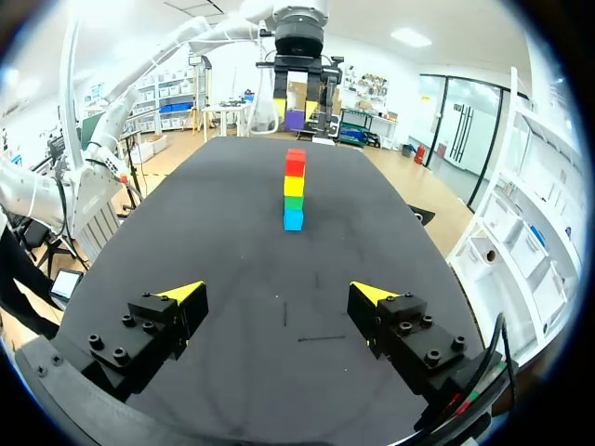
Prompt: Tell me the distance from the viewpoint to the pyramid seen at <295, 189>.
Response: 0.32m

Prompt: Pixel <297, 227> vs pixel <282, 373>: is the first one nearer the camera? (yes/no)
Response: no

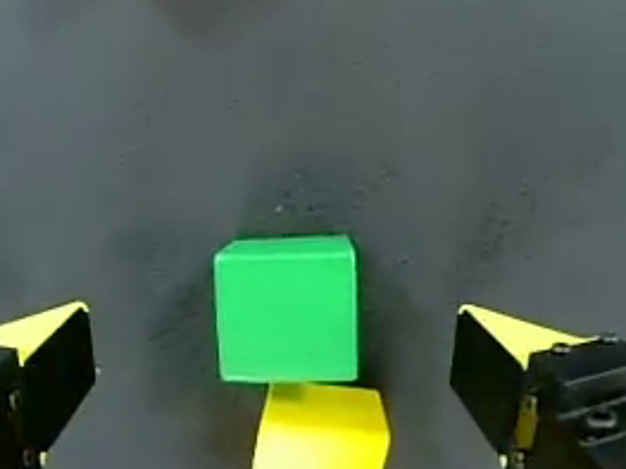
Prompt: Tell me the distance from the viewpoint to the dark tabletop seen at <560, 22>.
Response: 0.13m

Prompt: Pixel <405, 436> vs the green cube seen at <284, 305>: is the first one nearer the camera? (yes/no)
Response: no

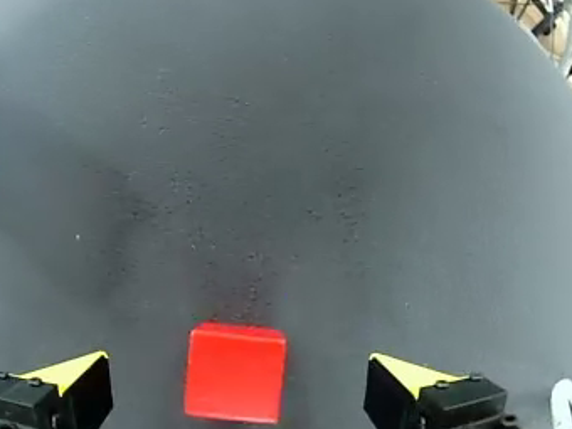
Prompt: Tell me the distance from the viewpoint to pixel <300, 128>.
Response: 0.15m

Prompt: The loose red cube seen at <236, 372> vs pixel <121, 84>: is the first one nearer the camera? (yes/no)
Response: yes

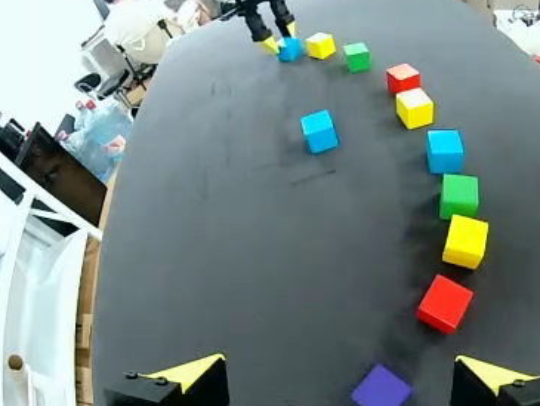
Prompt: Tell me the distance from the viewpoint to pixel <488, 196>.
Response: 0.23m

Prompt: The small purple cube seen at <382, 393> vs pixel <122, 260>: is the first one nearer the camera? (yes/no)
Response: yes

